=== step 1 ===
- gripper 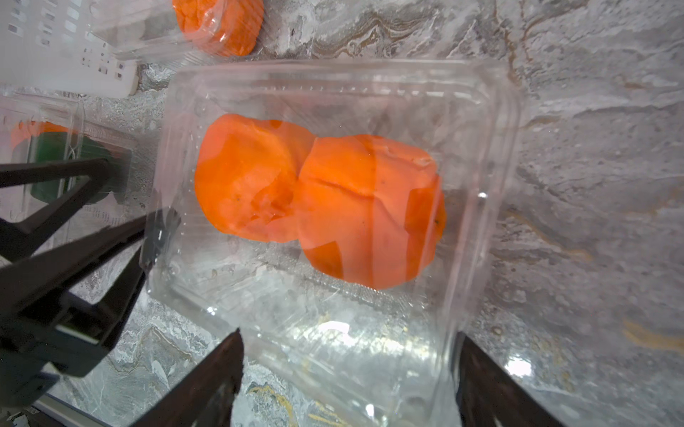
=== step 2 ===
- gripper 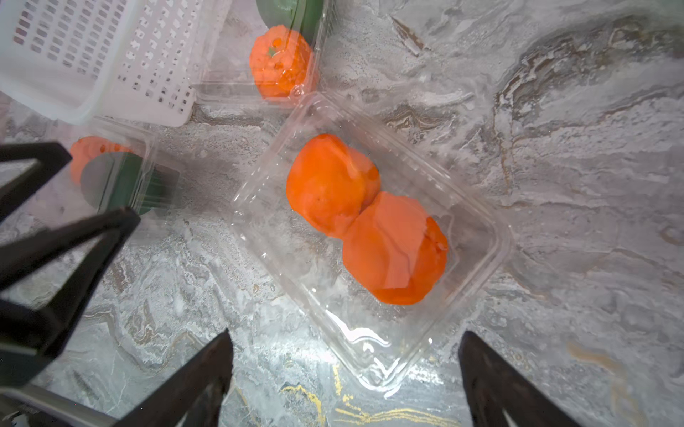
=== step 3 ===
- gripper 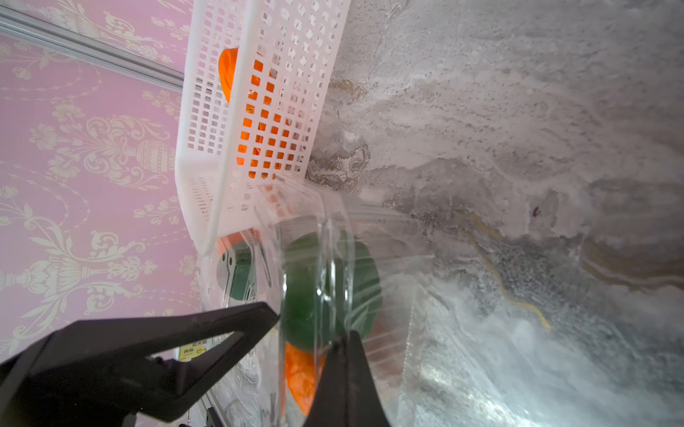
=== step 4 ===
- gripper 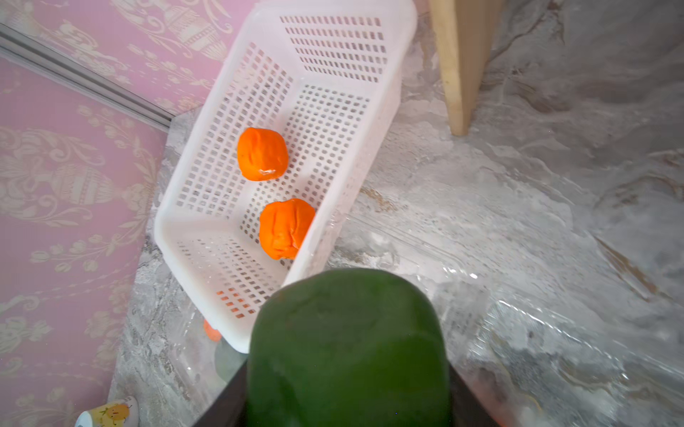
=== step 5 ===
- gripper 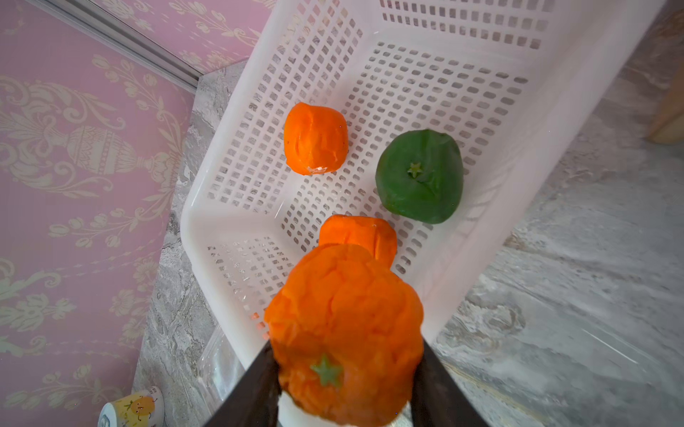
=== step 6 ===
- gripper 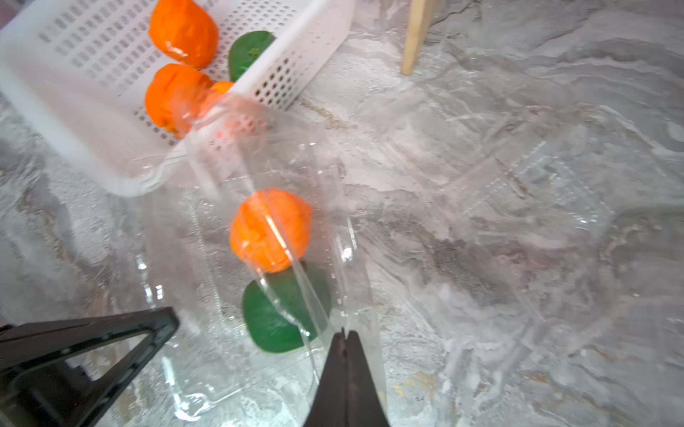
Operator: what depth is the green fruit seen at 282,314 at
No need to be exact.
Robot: 182mm
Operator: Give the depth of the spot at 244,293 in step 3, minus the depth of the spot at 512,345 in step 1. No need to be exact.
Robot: 139mm
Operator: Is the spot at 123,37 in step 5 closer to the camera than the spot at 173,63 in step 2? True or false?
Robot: false
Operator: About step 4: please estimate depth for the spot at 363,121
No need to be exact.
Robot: 210mm
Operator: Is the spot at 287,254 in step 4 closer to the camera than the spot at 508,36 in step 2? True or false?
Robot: false
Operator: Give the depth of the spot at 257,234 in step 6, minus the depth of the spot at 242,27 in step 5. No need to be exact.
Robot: -212mm
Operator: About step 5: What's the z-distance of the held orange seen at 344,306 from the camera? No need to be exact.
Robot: 76mm
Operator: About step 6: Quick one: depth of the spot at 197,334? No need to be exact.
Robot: 246mm
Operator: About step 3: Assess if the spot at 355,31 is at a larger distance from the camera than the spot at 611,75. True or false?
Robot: true
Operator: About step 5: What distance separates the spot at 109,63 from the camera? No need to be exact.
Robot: 456mm
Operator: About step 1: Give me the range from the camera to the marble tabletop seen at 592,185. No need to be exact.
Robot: 115mm
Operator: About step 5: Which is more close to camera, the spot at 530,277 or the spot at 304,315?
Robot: the spot at 304,315
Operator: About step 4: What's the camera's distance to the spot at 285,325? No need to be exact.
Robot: 74mm
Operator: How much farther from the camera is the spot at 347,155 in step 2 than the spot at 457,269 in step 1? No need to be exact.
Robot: 36mm
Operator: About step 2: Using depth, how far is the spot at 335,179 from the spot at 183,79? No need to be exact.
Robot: 245mm
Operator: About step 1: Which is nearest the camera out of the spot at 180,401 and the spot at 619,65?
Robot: the spot at 180,401
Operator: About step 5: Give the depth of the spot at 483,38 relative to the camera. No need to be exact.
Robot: 219mm
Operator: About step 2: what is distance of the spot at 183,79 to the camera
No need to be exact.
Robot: 280mm
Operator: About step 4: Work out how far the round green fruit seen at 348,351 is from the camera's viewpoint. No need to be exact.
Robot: 67mm
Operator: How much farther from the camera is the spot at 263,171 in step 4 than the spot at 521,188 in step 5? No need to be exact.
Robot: 216mm
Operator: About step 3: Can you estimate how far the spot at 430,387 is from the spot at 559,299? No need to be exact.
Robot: 98mm
